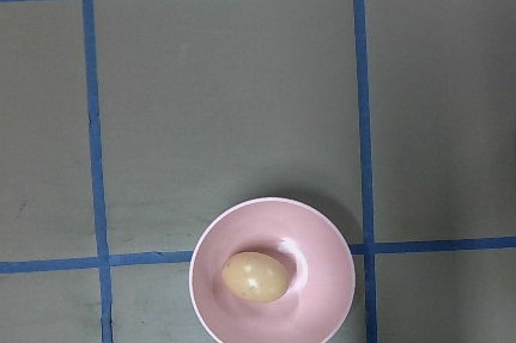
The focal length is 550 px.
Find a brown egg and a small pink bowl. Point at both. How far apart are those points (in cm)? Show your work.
Brown egg: at (256, 277), depth ≈ 47.1 cm
Small pink bowl: at (275, 331), depth ≈ 48.9 cm
Difference in the image plane ≈ 5.1 cm
Depth difference = 48.9 − 47.1 = 1.8 cm
Straight-line distance = √(difference in the image plane² + depth difference²) = √(5.1² + 1.8²) = 5.4 cm
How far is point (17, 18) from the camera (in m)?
0.489
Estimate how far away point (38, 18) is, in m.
0.490
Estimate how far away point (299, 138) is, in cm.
50.1
